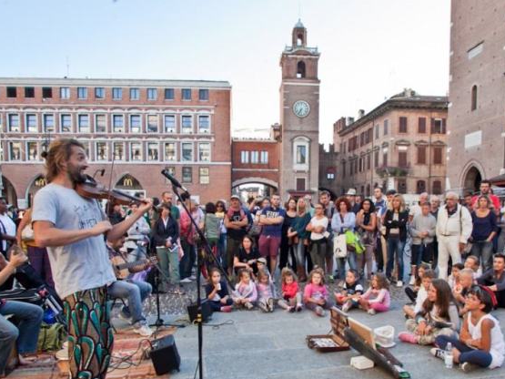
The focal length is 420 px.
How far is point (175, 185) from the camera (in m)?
3.46
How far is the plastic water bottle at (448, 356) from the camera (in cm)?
449.2
